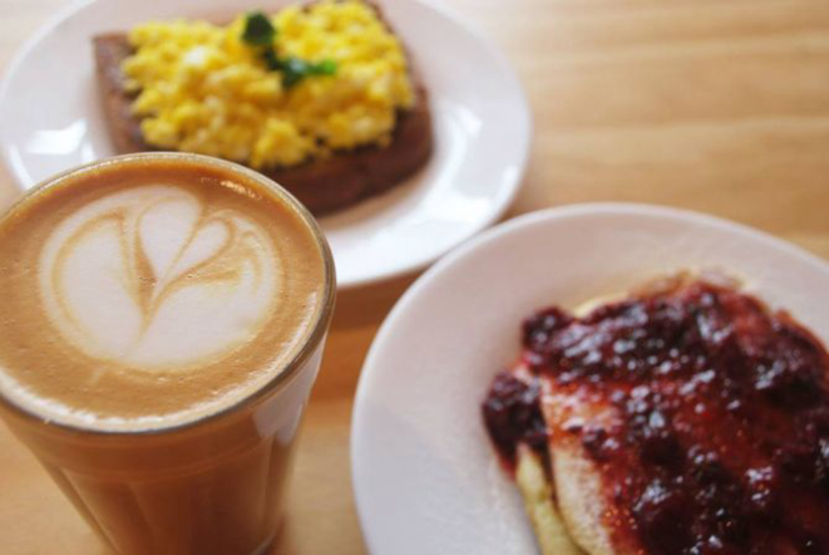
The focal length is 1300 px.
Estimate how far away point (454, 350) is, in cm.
38.6
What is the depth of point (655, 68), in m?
0.525
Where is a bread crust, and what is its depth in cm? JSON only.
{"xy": [299, 178], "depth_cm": 44.6}
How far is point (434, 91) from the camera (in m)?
0.488
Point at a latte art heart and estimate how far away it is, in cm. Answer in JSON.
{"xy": [157, 278], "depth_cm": 31.5}
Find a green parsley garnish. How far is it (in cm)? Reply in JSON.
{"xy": [276, 63], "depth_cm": 46.0}
